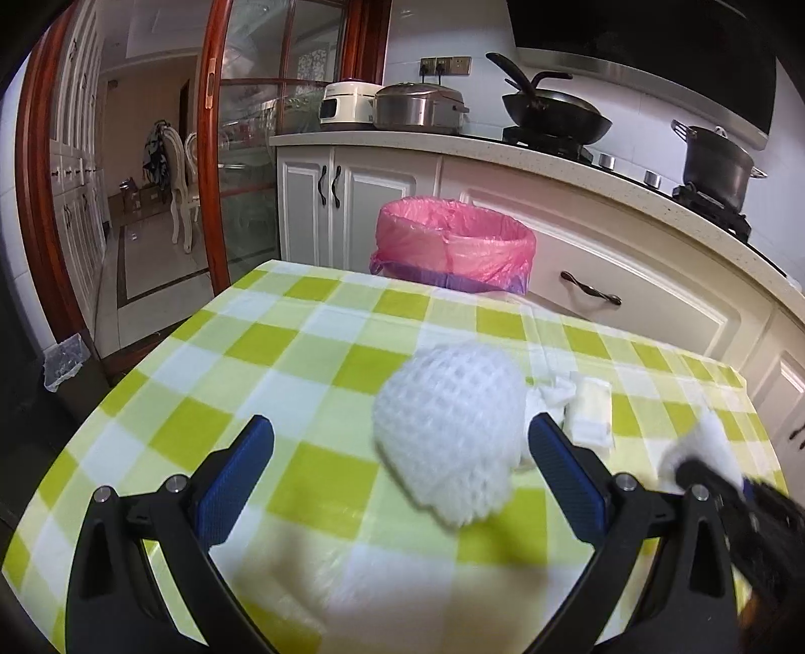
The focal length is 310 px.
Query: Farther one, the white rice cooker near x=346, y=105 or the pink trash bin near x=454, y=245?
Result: The white rice cooker
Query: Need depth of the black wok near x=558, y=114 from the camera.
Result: Roughly 51.1 centimetres
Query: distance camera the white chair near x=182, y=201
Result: Roughly 176.6 centimetres
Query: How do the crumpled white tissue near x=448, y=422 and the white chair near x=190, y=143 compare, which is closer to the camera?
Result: The crumpled white tissue
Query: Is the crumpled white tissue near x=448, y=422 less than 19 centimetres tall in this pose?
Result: Yes
